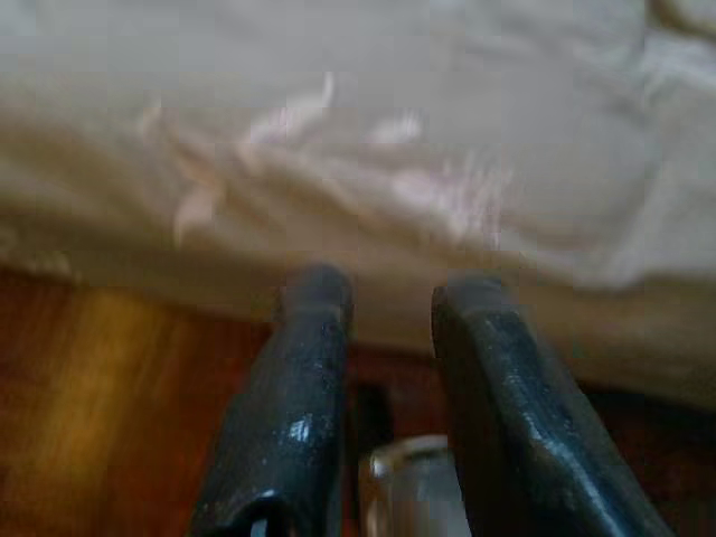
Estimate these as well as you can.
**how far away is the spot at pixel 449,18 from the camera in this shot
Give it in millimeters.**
Approximately 274 mm.

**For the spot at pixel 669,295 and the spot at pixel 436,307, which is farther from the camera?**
The spot at pixel 669,295 is further away.

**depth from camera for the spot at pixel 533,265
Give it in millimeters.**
Roughly 271 mm.

